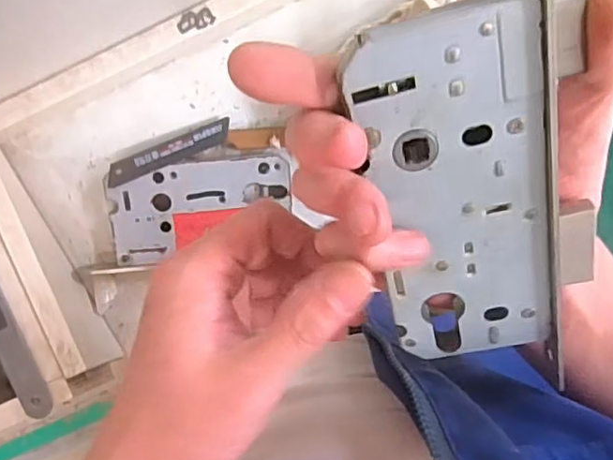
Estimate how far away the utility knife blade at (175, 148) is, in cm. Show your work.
Edges: (106, 175), (229, 128)
Actual size ≈ 10.1 cm
Apparent size = √((229 − 106)² + (175 − 128)²) = 132 px
Focal length ≈ 610 px
Depth = focal length × actual size / apparent size = 610 × 10.1 / 132 = 46.7 cm
